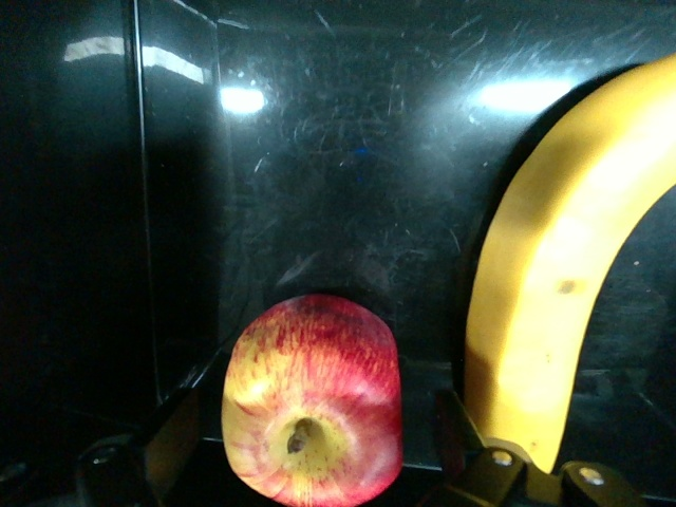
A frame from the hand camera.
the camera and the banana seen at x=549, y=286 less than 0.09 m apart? No.
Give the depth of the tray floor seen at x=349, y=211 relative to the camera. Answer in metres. In this image, the depth of the tray floor seen at x=349, y=211 is roughly 0.172 m.
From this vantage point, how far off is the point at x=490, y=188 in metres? Seen from the camera, the point at x=490, y=188 lies at a depth of 0.165 m.
